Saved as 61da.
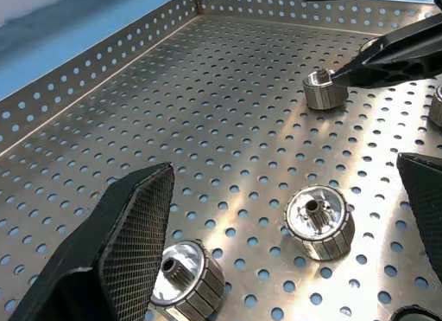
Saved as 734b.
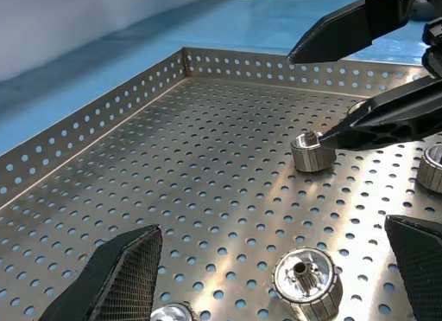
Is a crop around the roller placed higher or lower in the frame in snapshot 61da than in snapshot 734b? higher
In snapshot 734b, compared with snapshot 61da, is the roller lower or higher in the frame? lower
